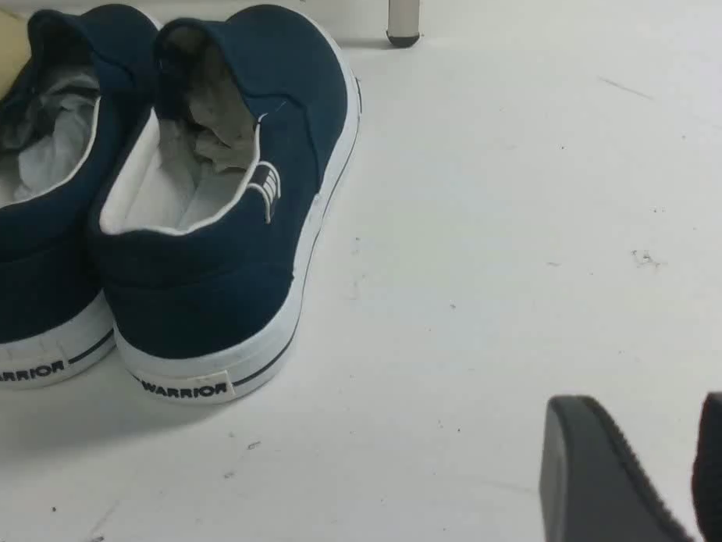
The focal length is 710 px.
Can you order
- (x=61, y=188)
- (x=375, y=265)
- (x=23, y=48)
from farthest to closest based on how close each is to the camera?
(x=23, y=48) → (x=375, y=265) → (x=61, y=188)

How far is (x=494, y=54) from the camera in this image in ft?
1.545

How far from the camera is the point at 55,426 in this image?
0.263 metres

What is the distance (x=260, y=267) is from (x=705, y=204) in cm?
22.7

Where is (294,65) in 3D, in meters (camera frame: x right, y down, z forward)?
(-0.028, -0.088, 0.304)

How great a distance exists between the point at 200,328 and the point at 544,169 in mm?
213

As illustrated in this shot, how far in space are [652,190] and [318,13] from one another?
288 mm

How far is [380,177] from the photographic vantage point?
0.373 meters

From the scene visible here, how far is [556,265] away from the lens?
0.318 meters

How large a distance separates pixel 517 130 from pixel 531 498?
22.9 cm

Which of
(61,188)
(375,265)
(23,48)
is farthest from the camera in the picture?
(23,48)

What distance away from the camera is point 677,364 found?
0.275 metres

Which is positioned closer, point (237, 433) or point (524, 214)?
point (237, 433)

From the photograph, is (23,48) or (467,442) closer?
(467,442)

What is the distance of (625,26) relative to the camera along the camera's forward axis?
493 mm

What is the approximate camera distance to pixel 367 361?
28.1cm

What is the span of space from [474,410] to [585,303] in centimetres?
7.5

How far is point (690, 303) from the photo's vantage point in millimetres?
298

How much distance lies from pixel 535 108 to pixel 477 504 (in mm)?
259

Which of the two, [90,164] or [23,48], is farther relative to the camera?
[23,48]

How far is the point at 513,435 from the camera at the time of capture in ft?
0.832

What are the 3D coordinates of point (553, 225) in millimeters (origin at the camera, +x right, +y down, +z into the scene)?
(91, -22, 339)

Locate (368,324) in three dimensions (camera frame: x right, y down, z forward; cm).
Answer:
(0.3, 2.2, 29.6)
